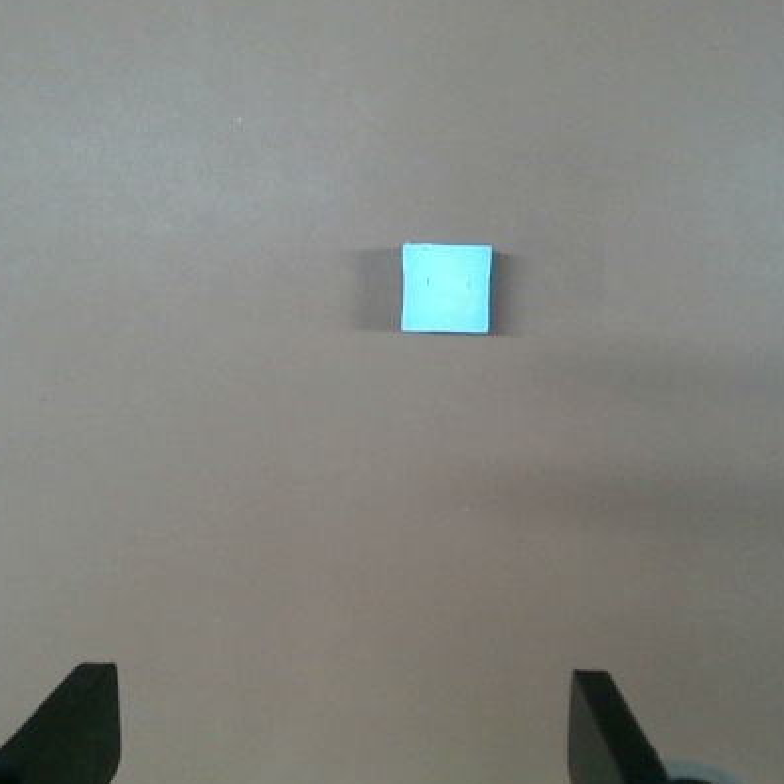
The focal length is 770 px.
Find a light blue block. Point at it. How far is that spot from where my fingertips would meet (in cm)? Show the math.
Where the fingertips would meet: pixel (345, 714), depth: about 16.4 cm
Light blue block: pixel (447, 277), depth: about 52.8 cm
Ahead = object depth - fingertip depth = 52.8 - 16.4 = 36.4 cm
Right of the fingertips: about 4.7 cm
Down from the fingertips: about -16.4 cm
Distance = sqrt(ahead^2 + right^2 + down^2) = sqrt(36.4^2 + 4.7^2 + (-16.4)^2) = 40.2 cm
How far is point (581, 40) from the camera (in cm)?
54.7
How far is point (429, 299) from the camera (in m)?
0.53
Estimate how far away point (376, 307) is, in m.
0.59
